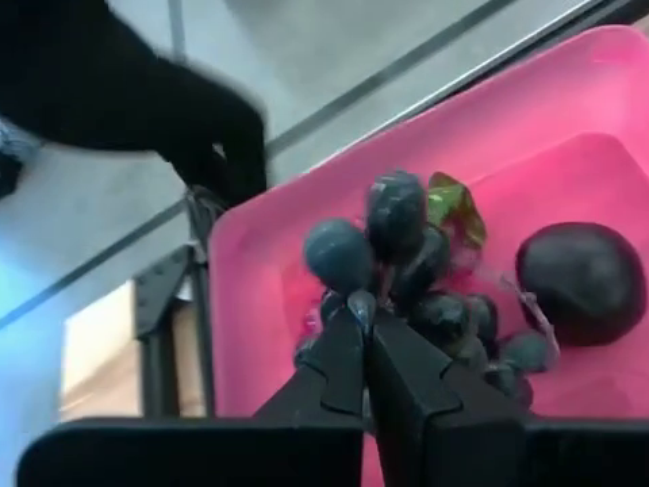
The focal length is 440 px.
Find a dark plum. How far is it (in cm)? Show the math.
Pixel: (580, 271)
Edges: (549, 227), (624, 334)
Span in the image = √((624 − 549)² + (334 − 227)²) = 131 px
Real span ≈ 5.5 cm
Depth = focal length × real span / span in the image = 440 × 5.5 / 131 = 18.5 cm
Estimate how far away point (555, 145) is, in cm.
26.8
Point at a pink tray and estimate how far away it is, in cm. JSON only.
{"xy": [586, 140], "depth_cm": 26.1}
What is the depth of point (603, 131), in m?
0.257
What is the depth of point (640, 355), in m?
0.204
